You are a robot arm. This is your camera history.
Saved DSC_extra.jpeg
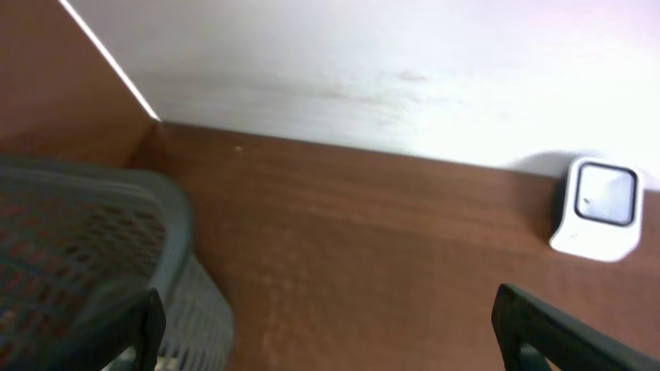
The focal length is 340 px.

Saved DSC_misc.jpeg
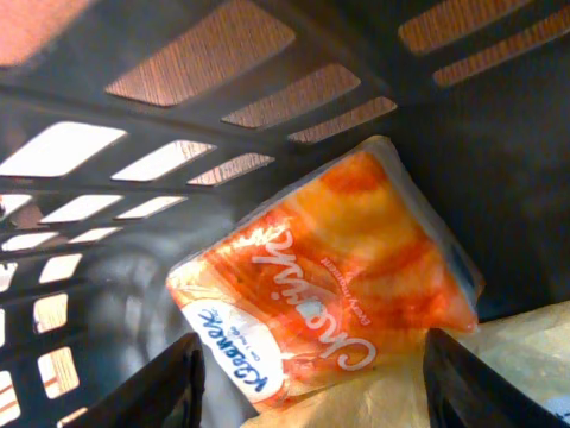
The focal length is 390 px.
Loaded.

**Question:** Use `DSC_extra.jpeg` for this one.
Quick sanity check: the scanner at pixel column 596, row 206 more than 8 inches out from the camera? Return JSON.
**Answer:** {"value": true}

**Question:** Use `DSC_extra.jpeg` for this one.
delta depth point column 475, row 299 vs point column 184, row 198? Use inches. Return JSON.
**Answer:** {"value_in": 8}

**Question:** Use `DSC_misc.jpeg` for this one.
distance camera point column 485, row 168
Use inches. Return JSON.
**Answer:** {"value_in": 4}

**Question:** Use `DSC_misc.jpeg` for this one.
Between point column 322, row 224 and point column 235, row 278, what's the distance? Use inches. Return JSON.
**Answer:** {"value_in": 1}

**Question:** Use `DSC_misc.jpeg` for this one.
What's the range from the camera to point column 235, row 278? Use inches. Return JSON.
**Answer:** {"value_in": 4}

